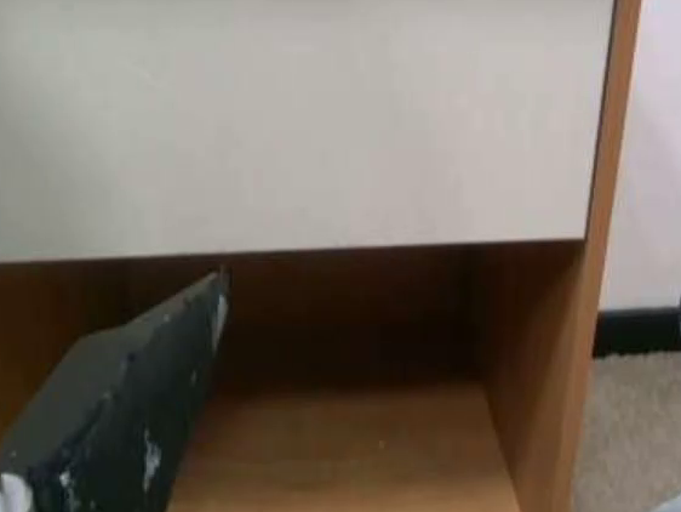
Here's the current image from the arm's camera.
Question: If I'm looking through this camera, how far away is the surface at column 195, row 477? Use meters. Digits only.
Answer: 0.534

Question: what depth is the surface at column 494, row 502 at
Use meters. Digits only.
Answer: 0.490

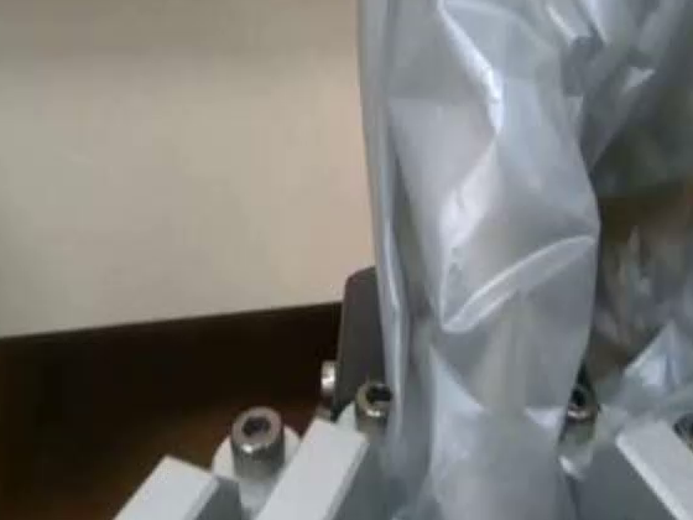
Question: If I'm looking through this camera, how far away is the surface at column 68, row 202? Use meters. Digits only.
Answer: 0.271

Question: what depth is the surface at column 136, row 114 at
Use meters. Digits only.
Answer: 0.265

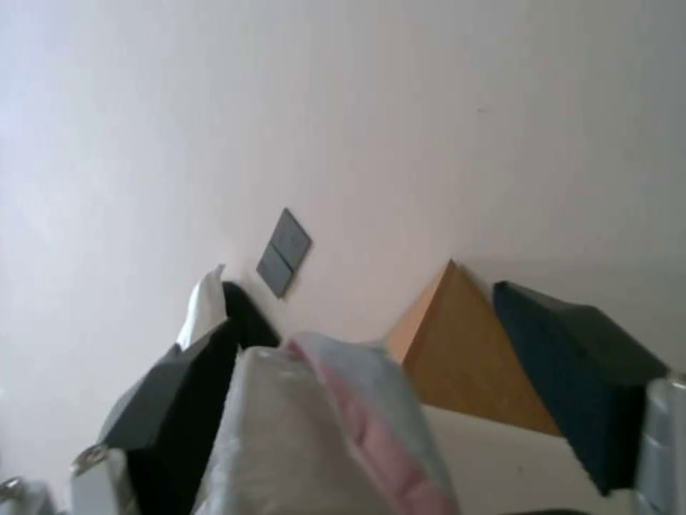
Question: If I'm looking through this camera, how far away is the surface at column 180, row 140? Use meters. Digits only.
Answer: 0.931

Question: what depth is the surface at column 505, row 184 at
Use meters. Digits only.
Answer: 0.589

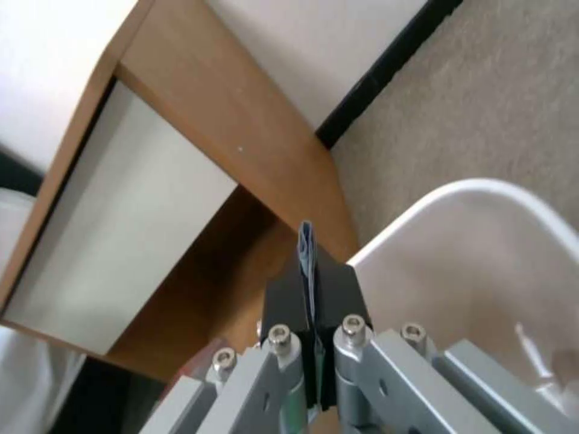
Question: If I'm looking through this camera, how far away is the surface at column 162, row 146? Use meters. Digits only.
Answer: 0.314

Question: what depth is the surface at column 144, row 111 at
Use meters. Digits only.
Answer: 0.291

